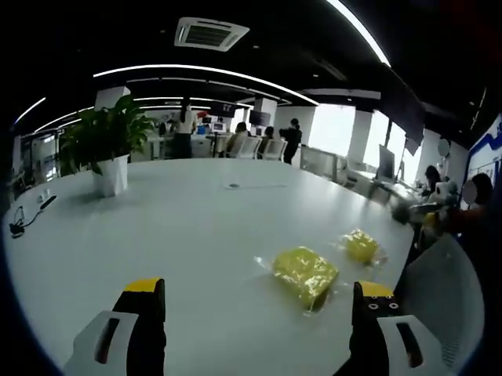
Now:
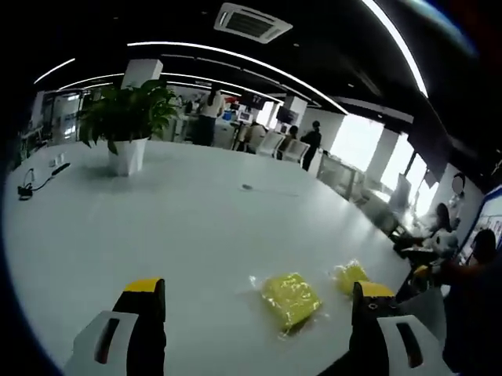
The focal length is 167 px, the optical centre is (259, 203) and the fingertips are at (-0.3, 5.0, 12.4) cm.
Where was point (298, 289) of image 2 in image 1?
[310, 262]
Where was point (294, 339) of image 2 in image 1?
[319, 313]
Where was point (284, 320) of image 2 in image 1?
[305, 294]
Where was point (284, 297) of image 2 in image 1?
[298, 271]
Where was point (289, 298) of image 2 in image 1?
[304, 272]
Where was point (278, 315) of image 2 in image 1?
[296, 290]
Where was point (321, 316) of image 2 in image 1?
[340, 286]
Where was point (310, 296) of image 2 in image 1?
[324, 266]
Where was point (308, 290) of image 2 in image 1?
[320, 261]
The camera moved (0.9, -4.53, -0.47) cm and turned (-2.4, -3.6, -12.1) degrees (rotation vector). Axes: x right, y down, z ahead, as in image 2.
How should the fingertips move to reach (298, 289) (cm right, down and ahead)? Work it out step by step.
Same point in image 1: (310, 262)
Lens distortion: too large to triangulate
Depth ≈ 24.5 cm
Right of the camera ≈ 6.5 cm
Down from the camera ≈ 14.2 cm
From the fingertips = (right, down, depth) − fingertips = (6.5, 14.2, 24.5) − (-0.3, 5.0, 12.4) = (6.8, 9.2, 12.1) cm
Between the fingers? no
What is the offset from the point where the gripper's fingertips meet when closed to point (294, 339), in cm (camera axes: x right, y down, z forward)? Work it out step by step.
Same point in image 1: (319, 313)
Lens distortion: too large to triangulate
Depth ≈ 19.2 cm
Right of the camera ≈ 5.5 cm
Down from the camera ≈ 21.4 cm
From the fingertips = (right, down, depth) − fingertips = (5.5, 21.4, 19.2) − (-0.3, 5.0, 12.4) = (5.8, 16.4, 6.8) cm
Between the fingers? no
